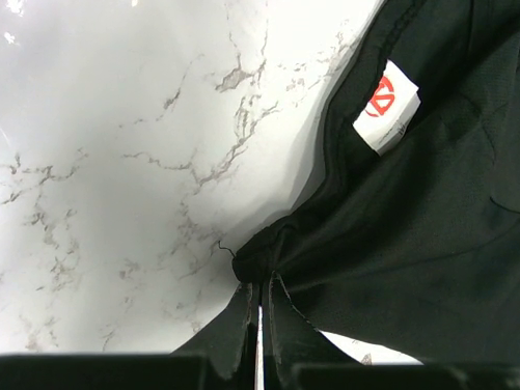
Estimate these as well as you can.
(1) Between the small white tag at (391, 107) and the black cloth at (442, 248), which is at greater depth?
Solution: the black cloth
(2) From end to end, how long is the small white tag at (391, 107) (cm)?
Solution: roughly 3.1 cm
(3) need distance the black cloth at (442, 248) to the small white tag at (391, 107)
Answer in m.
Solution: roughly 0.072 m
